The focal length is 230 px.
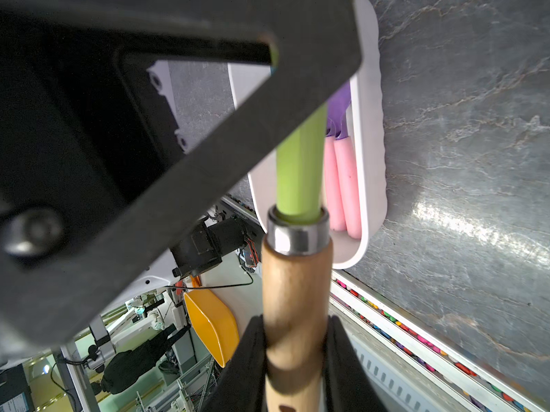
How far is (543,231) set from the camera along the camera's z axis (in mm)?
150

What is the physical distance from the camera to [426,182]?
0.654 feet

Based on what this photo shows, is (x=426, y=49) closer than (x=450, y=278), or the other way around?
(x=426, y=49)

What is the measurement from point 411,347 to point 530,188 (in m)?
0.201

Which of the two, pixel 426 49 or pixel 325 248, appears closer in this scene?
pixel 325 248

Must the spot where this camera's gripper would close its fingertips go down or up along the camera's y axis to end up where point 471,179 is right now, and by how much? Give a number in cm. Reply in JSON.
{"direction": "up", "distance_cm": 6.8}

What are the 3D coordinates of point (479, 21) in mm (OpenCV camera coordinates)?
(140, -118, 146)

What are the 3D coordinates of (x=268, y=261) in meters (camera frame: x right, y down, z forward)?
(-0.002, 0.015, 0.068)

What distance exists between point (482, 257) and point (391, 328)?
0.456 ft

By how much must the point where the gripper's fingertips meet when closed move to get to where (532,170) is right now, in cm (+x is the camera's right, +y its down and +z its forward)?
(17.0, -7.1, 5.0)

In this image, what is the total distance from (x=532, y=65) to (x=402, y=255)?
0.171 meters

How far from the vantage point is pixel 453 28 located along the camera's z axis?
15.6 centimetres

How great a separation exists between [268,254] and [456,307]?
9.42 inches

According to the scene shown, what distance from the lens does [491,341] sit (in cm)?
19.6

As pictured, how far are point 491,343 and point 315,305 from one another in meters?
0.239

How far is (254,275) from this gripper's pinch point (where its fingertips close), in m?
0.430

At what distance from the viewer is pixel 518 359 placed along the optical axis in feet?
0.603

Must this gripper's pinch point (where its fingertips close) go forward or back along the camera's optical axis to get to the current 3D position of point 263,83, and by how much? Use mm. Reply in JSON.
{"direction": "back", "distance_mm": 53}

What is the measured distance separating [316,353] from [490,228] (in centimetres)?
19.2

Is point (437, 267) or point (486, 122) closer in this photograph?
point (486, 122)

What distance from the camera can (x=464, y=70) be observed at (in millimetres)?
158

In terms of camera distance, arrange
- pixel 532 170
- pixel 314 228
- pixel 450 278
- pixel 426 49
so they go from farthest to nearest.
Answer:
pixel 450 278
pixel 426 49
pixel 532 170
pixel 314 228

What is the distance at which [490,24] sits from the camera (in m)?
0.142

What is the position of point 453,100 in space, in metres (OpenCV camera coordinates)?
(0.139, -0.077, 0.168)

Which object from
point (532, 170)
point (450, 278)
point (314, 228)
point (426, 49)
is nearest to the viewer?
point (314, 228)

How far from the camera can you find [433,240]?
0.683 feet

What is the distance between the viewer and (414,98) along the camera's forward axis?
188 millimetres
